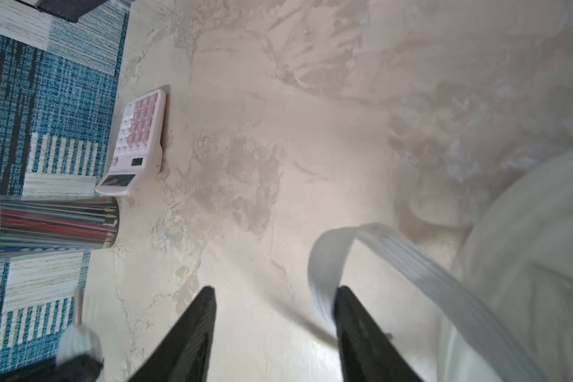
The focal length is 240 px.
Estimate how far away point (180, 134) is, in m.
0.313
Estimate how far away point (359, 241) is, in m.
0.164
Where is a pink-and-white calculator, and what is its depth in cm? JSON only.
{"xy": [139, 153], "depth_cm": 32.8}
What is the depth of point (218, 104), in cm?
27.0
